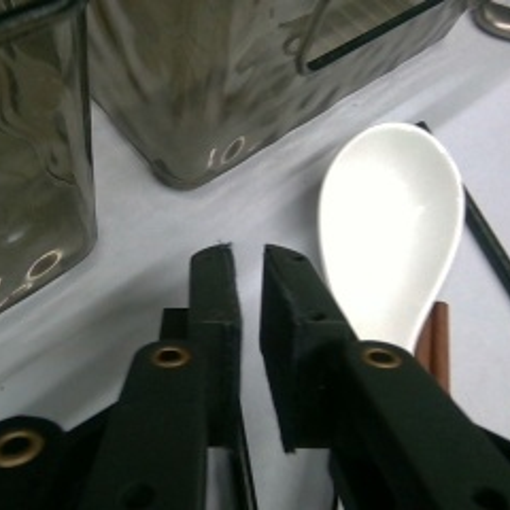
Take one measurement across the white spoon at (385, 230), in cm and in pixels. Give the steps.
Actual size ≈ 4.1 cm
Opposite edges: (318, 213), (456, 249)
Size in pixels = √((456 − 318)² + (249 − 213)²) = 143 px
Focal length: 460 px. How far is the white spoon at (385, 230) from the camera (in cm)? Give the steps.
Distance from the camera = focal length × actual size / size in pixels = 460 × 4.1 / 143 = 13.2 cm
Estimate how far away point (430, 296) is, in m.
0.125
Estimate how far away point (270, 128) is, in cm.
14.2
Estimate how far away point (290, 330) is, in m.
0.077
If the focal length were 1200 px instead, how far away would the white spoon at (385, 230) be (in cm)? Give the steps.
Distance from the camera = focal length × actual size / size in pixels = 1200 × 4.1 / 143 = 34.4 cm
